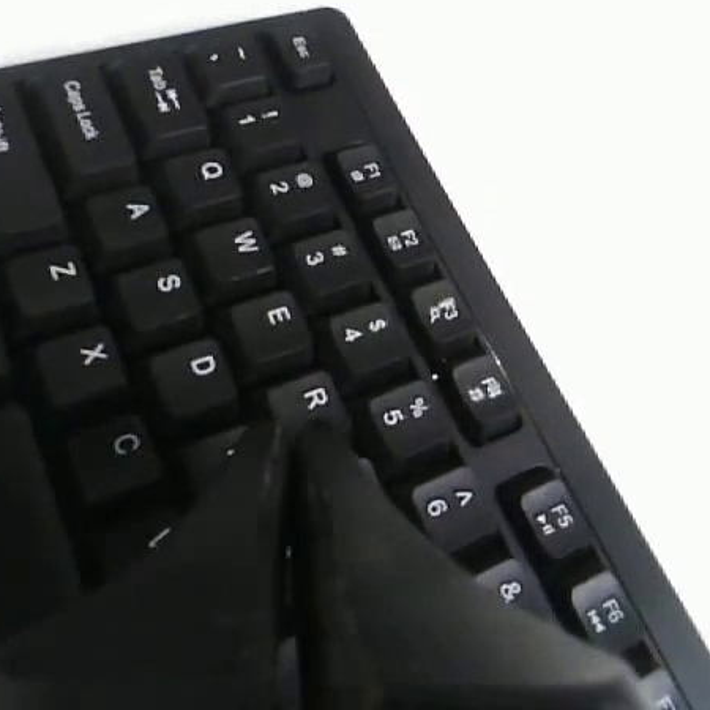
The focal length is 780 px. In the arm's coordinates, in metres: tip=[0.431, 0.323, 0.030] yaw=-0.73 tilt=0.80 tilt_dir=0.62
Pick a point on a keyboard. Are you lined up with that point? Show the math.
Keyboard: pixel (63, 269)
Where the gripper would land if lowered vertically: (254, 539)
Offset right in the image: about -0.040 m
Offset up in the image: about 0.051 m
Image right, in the arm's axes = (cos(yaw), sin(yaw)) = (cos(-0.73), sin(-0.73)) = (0.745, -0.667)
Image up, in the arm's axes = (-sin(yaw), cos(yaw)) = (0.667, 0.745)
Move = offset right * image right + offset up * image up = -0.040 * (0.745, -0.667) + 0.051 * (0.667, 0.745) = (0.004, 0.065) m
New position = tip + move = (0.431, 0.323) + (0.004, 0.065) = (0.435, 0.388) m
Distance to move = sqrt(0.004^2 + 0.065^2) = 0.065 m
Lined up (within 0.02 m)? 0.065 >= 0.02, so no
